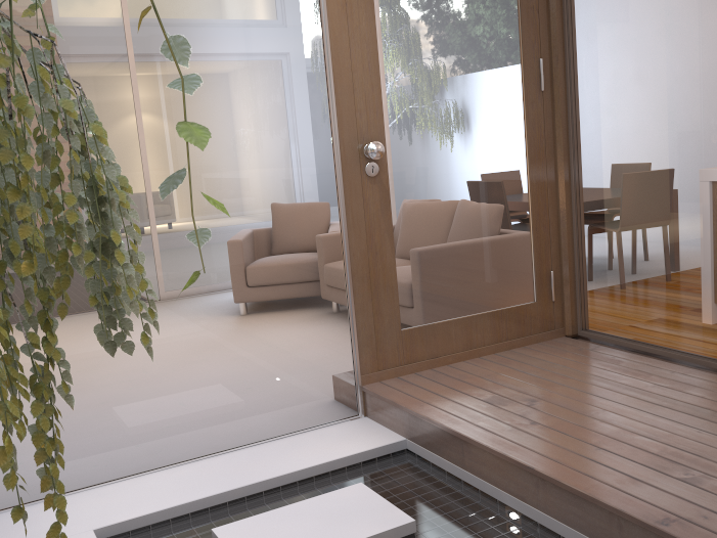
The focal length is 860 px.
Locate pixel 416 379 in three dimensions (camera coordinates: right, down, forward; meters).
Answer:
(0.26, 0.47, 3.67)

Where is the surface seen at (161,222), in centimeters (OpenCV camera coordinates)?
(-69, -17, 332)

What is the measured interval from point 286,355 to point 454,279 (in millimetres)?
806

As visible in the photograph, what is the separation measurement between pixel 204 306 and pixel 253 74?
2.91 feet

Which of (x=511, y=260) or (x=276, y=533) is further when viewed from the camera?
(x=511, y=260)

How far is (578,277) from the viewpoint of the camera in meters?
4.04

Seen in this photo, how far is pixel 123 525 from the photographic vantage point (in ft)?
9.78

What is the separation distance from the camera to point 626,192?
3.65 metres

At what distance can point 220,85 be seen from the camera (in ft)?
11.0

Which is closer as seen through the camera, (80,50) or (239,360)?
(80,50)

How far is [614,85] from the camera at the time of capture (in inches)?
143

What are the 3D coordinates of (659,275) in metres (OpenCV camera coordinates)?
(1.28, 0.03, 3.52)

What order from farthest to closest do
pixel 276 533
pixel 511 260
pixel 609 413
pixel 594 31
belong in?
pixel 511 260 > pixel 594 31 > pixel 609 413 > pixel 276 533

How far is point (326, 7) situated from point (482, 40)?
2.37 ft

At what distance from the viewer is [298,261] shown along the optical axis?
139 inches

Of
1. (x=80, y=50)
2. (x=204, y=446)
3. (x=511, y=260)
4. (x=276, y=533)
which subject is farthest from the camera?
(x=511, y=260)

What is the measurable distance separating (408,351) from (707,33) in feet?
5.85

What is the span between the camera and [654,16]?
335 cm

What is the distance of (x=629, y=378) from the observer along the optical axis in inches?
129

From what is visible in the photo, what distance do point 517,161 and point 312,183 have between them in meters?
0.98

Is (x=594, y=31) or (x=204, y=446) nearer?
(x=204, y=446)

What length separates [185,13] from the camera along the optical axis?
3.29 metres

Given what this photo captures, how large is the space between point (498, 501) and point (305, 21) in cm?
197
